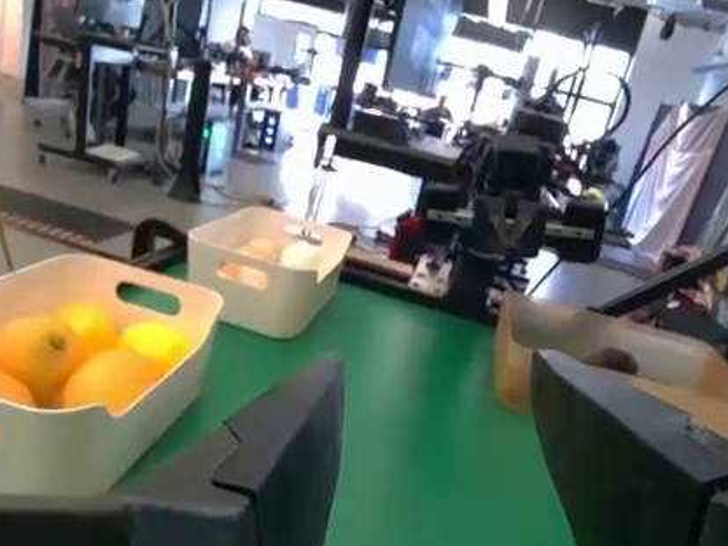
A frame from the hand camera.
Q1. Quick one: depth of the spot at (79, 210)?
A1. Looks like 3.47 metres.

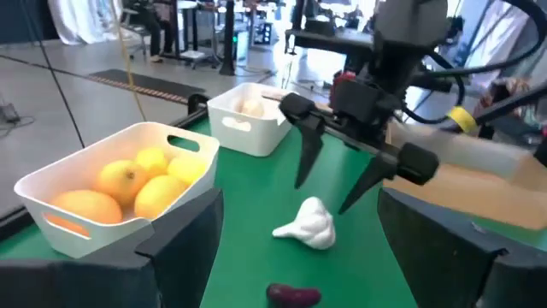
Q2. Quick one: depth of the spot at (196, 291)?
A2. Looks like 0.08 metres.

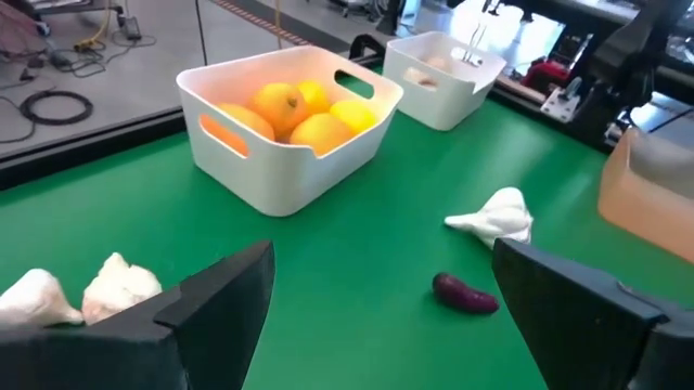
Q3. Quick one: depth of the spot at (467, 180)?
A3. Looks like 0.43 metres.

